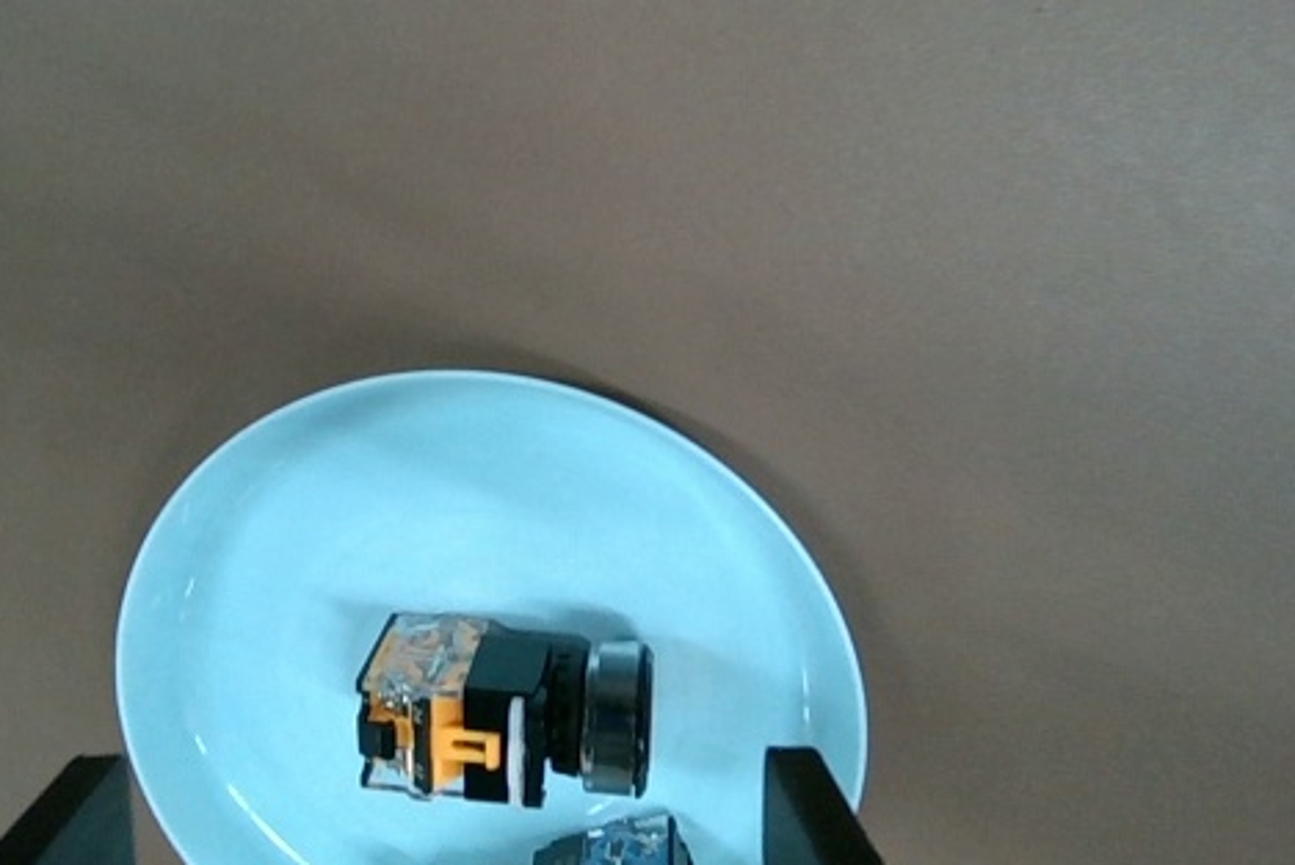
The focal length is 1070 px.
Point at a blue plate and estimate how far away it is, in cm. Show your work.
Pixel: (517, 498)
Edges: (121, 703), (854, 661)
Apparent span = sqrt((854 - 121)**2 + (703 - 661)**2) = 734 px
Physical span ~ 18.3 cm
Depth = focal length * physical span / apparent span = 1070 * 18.3 / 734 = 26.7 cm
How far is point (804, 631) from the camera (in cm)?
25.2
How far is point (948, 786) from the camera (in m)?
0.27
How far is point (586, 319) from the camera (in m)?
0.25
